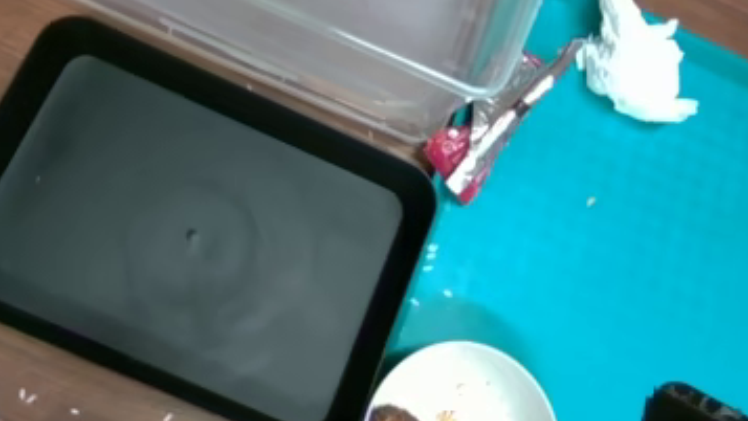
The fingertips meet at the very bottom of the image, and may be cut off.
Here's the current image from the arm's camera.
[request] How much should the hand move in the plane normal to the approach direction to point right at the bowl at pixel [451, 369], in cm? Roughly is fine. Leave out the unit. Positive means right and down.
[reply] [8, 23]
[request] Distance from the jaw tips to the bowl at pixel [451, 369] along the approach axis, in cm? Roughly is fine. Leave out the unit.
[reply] 26
